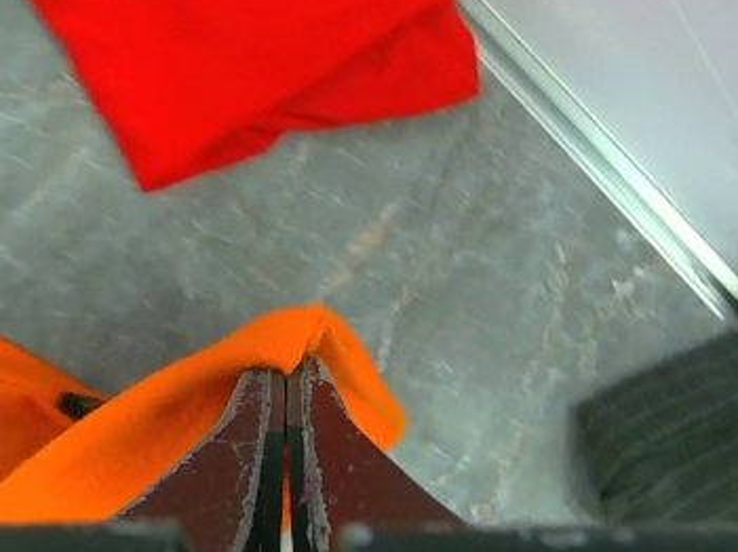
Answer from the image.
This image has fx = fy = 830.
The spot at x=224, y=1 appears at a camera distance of 0.374 m.
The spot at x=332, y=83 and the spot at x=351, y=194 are 0.053 m apart.
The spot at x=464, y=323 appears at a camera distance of 0.389 m.
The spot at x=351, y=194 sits 0.393 m from the camera.
